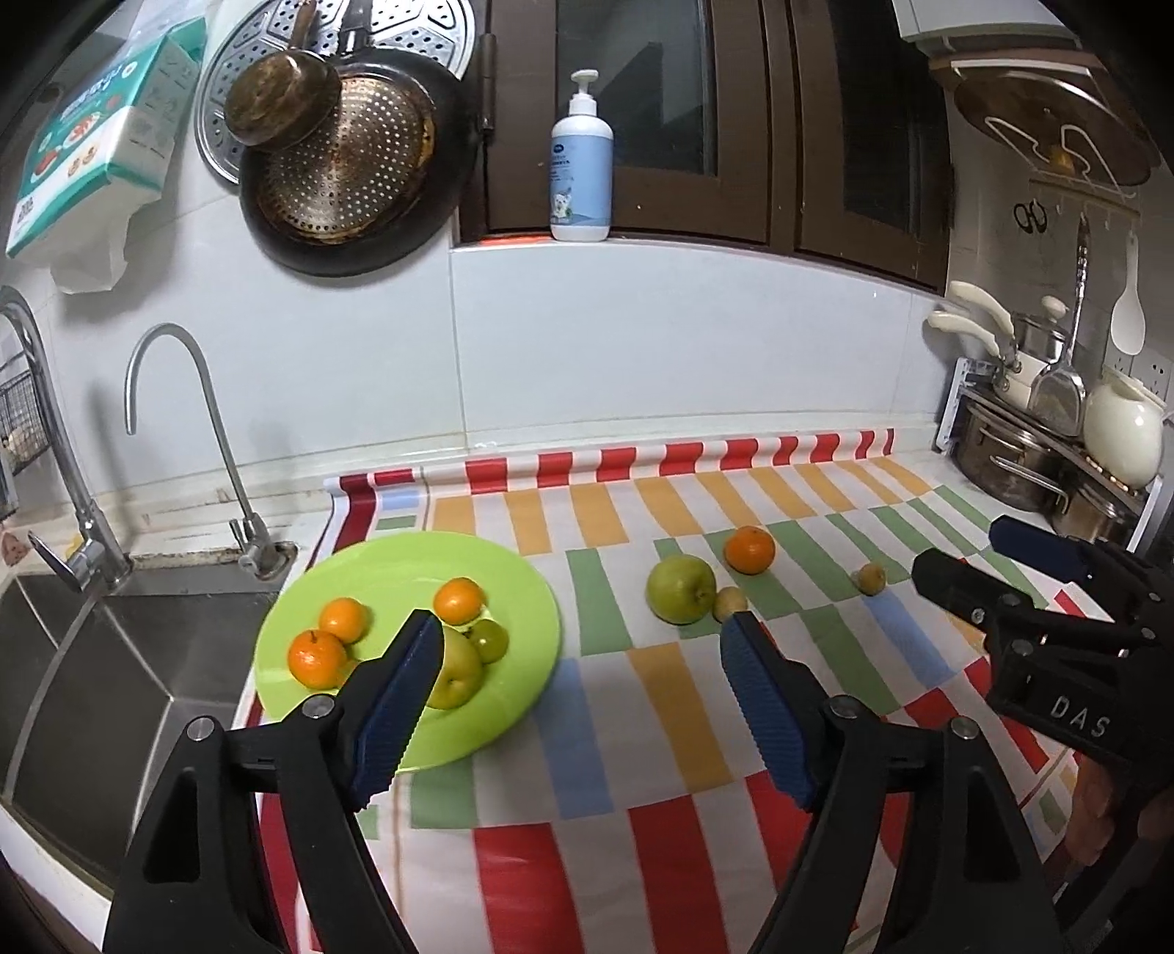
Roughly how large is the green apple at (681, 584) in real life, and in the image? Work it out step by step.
True span ≈ 4.8 cm
Opposite edges: (681, 554), (681, 624)
Span in the image = 624 − 554 = 70 px
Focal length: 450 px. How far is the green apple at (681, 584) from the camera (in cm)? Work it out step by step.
Distance from the camera = focal length × true span / span in the image = 450 × 4.8 / 70 = 30.9 cm
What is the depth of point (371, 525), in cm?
41.5
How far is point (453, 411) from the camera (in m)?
0.435
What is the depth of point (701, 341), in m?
0.446
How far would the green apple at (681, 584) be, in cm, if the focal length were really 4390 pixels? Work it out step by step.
Distance from the camera = focal length × true span / span in the image = 4390 × 4.8 / 70 = 301.0 cm
